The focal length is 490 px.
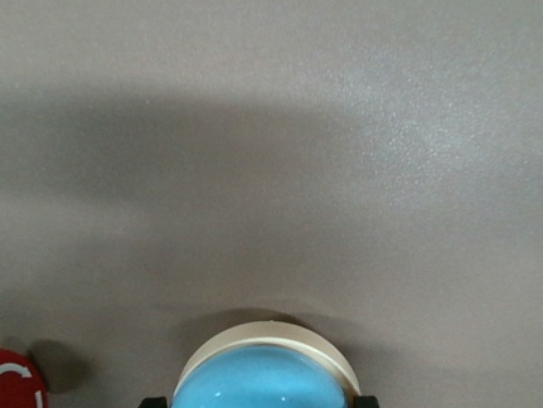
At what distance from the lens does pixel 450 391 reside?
0.168m

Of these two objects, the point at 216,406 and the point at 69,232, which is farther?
the point at 69,232

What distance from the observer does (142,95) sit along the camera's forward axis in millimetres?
159

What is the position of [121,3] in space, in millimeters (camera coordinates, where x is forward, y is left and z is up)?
(155, 46, 61)

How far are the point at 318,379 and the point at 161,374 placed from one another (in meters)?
0.068

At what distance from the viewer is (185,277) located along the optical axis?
0.543 ft

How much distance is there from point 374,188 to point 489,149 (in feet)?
0.129

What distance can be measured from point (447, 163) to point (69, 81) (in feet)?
0.405

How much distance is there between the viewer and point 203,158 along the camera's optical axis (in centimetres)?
16.0

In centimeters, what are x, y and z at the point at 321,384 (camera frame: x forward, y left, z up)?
(12.8, -1.4, -4.9)

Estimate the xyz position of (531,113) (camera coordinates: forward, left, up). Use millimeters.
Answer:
(155, -84, 29)

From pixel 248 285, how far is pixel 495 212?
86 millimetres

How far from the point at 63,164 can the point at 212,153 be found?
4.9cm

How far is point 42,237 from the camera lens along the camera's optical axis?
16.5 cm

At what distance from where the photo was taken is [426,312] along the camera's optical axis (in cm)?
16.5

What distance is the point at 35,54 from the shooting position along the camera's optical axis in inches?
6.22

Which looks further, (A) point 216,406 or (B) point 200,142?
(B) point 200,142

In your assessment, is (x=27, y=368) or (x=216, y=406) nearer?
(x=216, y=406)

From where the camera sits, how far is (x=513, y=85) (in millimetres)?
154

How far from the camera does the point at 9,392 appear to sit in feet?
0.518
